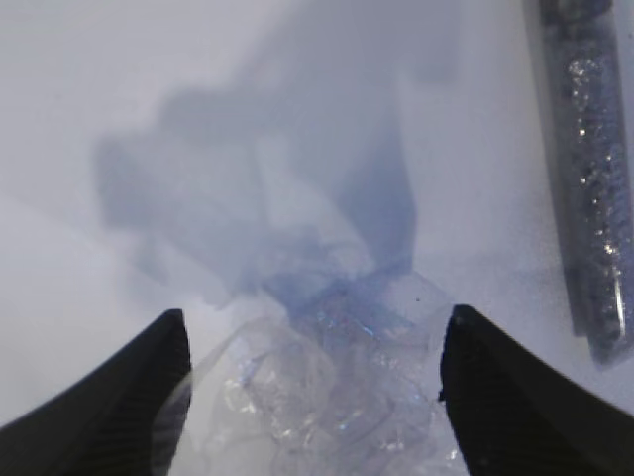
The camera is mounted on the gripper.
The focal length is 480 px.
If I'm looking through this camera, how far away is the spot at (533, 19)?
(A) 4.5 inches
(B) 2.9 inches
(A)
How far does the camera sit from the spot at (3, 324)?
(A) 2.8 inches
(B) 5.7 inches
(B)
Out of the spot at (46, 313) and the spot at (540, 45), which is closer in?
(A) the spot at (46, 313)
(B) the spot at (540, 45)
(B)
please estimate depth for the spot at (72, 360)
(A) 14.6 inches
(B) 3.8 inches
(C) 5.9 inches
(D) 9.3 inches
(C)
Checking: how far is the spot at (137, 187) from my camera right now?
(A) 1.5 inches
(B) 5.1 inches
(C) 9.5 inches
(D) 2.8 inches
(B)
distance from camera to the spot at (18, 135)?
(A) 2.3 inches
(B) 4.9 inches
(B)
